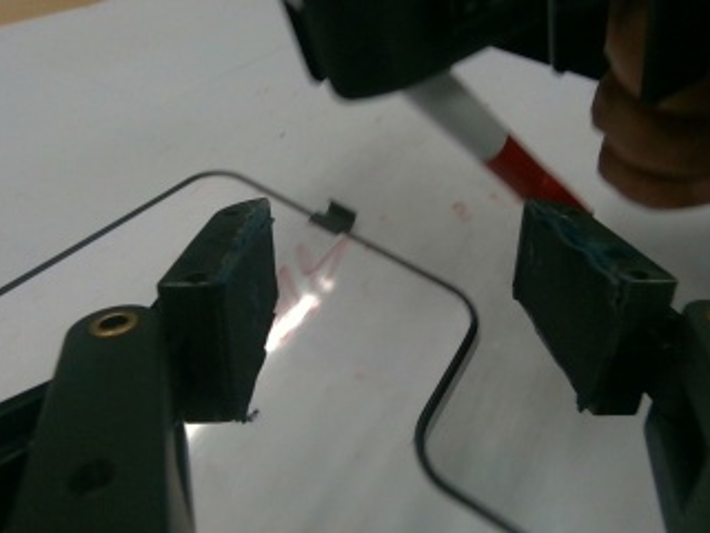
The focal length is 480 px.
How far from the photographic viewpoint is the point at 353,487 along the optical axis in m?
0.151

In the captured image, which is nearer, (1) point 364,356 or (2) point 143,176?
(1) point 364,356

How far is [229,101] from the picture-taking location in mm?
314

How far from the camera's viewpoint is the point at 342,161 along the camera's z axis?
0.283 meters

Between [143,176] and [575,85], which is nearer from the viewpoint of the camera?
[143,176]

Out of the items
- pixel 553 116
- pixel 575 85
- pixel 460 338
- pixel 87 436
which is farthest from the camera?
pixel 575 85

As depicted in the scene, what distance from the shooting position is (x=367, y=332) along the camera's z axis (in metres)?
0.194

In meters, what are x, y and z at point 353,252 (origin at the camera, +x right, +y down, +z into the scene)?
(0.000, -0.007, 0.226)

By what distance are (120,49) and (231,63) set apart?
0.253 ft

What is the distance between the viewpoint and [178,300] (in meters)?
0.078

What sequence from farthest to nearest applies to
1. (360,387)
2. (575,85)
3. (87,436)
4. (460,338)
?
1. (575,85)
2. (460,338)
3. (360,387)
4. (87,436)

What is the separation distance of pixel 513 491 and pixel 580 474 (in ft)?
0.091

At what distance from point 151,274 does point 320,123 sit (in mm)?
158

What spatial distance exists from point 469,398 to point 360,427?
0.046 meters

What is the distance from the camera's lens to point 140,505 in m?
0.049

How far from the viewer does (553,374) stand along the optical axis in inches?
7.73

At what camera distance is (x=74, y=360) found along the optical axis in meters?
0.068

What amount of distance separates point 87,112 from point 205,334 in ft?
0.866

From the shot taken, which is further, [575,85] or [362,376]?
[575,85]

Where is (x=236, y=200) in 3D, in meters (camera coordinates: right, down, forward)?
(-0.059, -0.033, 0.242)

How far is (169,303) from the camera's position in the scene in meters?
0.078

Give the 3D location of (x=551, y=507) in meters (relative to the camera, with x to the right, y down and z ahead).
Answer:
(0.066, 0.081, 0.158)
